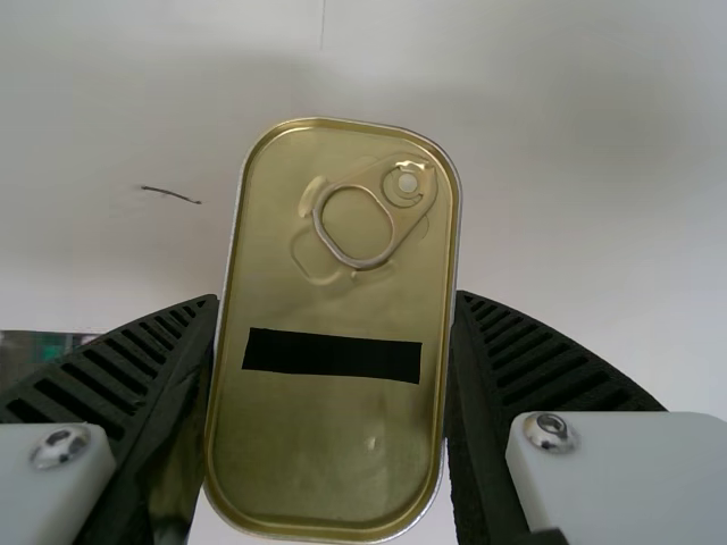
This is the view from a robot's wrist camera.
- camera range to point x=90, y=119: 16.0 centimetres
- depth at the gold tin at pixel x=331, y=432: 10.9 centimetres
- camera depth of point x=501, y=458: 7.1 centimetres
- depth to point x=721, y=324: 24.2 centimetres
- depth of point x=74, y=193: 15.8 centimetres
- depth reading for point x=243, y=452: 10.7 centimetres
